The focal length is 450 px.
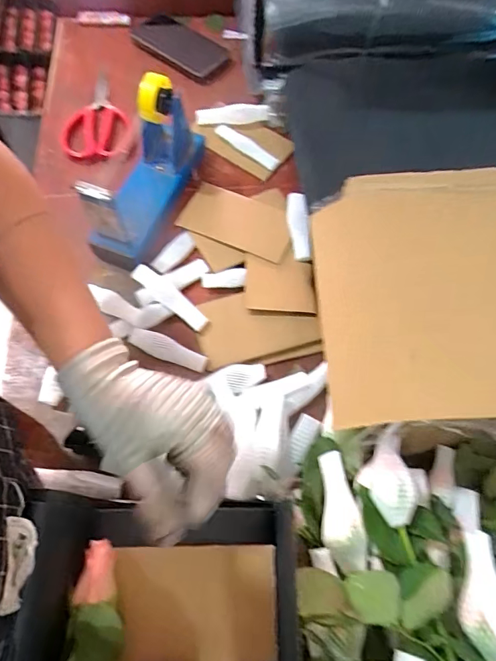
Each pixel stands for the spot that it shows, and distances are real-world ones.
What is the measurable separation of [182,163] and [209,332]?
0.776ft

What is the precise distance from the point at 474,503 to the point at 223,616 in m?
0.25

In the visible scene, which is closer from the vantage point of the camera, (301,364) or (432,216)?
(432,216)

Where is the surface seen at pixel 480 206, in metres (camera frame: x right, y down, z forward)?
(0.232, -0.123, 0.444)

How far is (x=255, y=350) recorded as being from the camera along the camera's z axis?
49.7 centimetres

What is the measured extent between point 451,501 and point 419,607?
0.14 metres

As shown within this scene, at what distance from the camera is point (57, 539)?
38.2 cm

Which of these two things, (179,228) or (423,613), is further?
(179,228)

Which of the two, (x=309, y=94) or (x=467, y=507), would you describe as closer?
(x=467, y=507)

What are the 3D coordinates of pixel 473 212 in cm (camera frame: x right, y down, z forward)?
(22.8, -11.9, 45.2)

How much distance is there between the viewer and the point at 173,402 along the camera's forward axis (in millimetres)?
296

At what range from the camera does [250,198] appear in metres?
0.57

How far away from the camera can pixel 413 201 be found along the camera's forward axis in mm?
430

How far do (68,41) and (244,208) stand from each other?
1.423ft

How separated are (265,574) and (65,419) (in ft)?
0.87

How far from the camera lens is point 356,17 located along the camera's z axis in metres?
0.53

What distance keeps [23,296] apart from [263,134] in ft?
1.40

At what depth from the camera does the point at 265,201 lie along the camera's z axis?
56.3 centimetres

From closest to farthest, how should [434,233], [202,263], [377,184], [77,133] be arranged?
[377,184]
[434,233]
[202,263]
[77,133]

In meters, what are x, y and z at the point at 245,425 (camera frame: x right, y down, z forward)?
(-0.002, 0.098, 0.459)

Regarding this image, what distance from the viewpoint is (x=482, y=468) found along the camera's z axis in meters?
0.43

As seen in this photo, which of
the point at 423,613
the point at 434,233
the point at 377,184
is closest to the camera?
the point at 423,613

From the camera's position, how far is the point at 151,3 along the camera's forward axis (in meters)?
0.70
